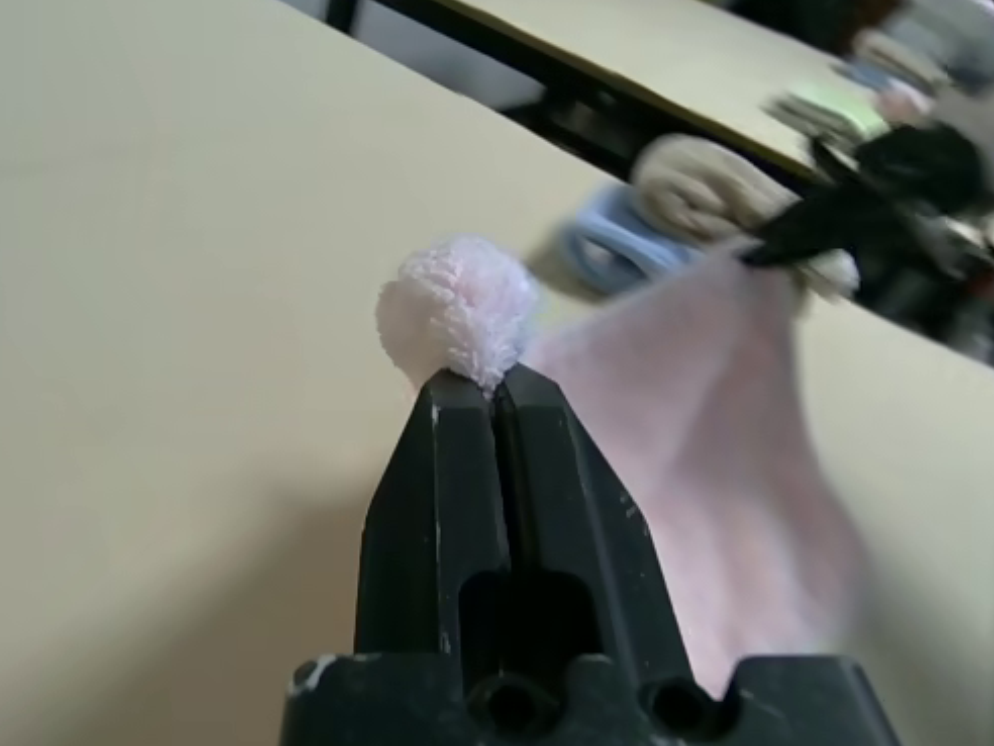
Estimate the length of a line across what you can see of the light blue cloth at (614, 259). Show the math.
True span ≈ 6.0 cm
Endpoints: (590, 286), (646, 225)
Span in the image = √((646 − 590)² + (286 − 225)²) = 83 px
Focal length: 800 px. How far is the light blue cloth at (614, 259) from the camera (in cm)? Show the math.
Depth = focal length × true span ÷ span in the image = 800 × 6.0 ÷ 83 = 57.8 cm
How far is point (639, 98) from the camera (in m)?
1.29
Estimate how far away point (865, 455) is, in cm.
49.9
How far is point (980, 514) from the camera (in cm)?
48.0
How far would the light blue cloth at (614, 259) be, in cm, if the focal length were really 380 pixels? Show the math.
Depth = focal length × true span ÷ span in the image = 380 × 6.0 ÷ 83 = 27.5 cm
